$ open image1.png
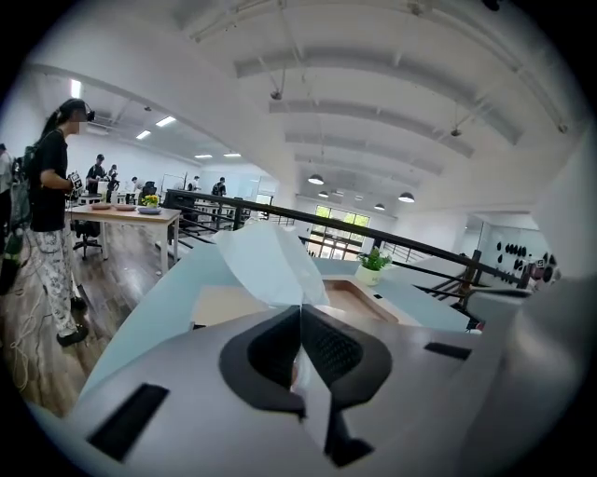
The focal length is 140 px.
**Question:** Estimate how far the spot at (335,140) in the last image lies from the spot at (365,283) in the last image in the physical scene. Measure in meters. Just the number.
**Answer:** 4.9

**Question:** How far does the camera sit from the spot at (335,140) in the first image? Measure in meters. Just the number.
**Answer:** 4.0

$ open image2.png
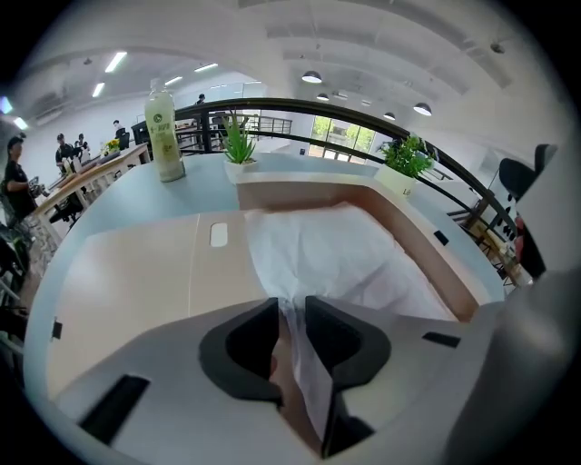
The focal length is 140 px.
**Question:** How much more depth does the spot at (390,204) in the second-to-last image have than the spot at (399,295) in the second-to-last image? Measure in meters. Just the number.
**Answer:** 5.3

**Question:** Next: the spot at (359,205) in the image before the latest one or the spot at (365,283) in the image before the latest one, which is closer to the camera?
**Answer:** spot at (365,283) in the image before the latest one

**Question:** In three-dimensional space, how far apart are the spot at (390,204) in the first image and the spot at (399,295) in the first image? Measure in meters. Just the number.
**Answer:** 6.8

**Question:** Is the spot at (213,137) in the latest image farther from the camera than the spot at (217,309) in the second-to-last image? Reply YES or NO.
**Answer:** YES

